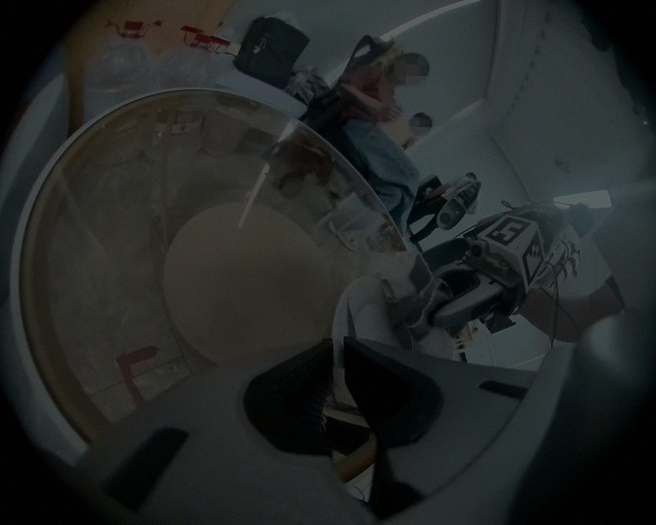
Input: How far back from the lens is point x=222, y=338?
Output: 256 mm
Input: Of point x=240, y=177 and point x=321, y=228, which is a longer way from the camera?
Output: point x=240, y=177
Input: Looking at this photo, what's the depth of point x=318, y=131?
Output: 694 mm
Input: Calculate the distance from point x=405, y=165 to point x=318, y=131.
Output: 518 mm
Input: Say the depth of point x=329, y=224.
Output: 584 mm
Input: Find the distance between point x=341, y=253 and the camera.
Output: 588 mm
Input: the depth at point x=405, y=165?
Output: 762 mm
